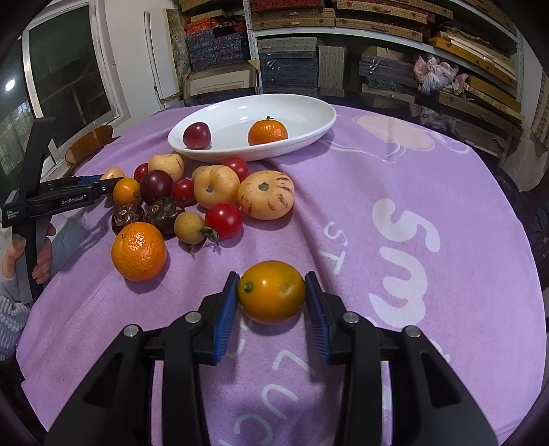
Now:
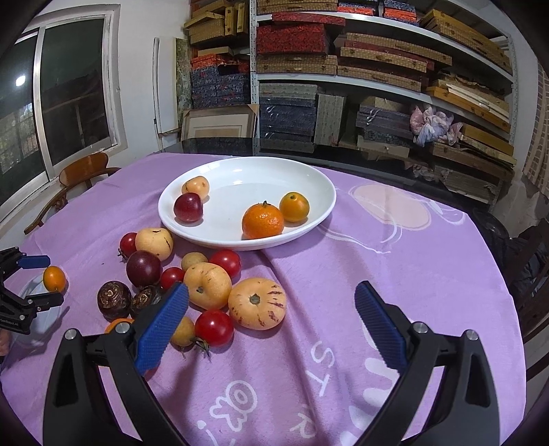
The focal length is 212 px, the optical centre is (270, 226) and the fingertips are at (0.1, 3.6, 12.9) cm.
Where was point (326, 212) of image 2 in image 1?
[329, 123]
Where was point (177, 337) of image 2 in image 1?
[187, 231]
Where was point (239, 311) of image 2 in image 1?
[248, 198]
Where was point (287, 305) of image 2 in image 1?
[296, 195]
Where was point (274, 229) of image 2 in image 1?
[278, 137]
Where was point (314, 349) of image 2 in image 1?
[327, 229]
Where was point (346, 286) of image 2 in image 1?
[354, 187]
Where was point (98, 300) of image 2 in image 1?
[112, 221]
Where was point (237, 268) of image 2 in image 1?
[245, 172]
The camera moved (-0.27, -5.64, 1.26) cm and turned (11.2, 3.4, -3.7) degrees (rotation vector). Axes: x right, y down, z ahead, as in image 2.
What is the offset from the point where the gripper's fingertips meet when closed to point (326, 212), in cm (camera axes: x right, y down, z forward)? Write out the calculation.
Match in image 1: (329, 123)
Lens distortion: too large to triangulate
Estimated depth ≈ 24.0 cm
Right of the camera ≈ 6.5 cm
Down from the camera ≈ -1.6 cm
Offset = (right, down, depth) - fingertips = (6.5, -1.6, 24.0) - (0.1, 3.6, 12.9) = (6.4, -5.2, 11.1) cm
Is that point where the fingertips would close? no
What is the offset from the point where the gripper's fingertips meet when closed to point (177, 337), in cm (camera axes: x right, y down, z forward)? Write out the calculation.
Match in image 1: (187, 231)
Lens distortion: too large to triangulate
Estimated depth ≈ 13.5 cm
Right of the camera ≈ -7.1 cm
Down from the camera ≈ 8.5 cm
Offset = (right, down, depth) - fingertips = (-7.1, 8.5, 13.5) - (0.1, 3.6, 12.9) = (-7.2, 4.9, 0.6) cm
Is that point where the fingertips would close? no
